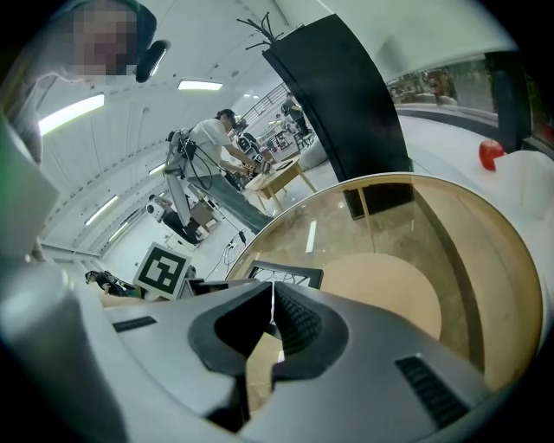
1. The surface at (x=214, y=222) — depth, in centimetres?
341.2 centimetres.
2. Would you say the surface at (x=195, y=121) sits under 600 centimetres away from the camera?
Yes.
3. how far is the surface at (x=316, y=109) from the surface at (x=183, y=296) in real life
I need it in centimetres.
74.2 centimetres.
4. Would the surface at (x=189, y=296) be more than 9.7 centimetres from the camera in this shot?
Yes.
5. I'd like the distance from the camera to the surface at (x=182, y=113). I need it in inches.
89.1 inches.
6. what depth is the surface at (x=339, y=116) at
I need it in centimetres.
44.8 centimetres.
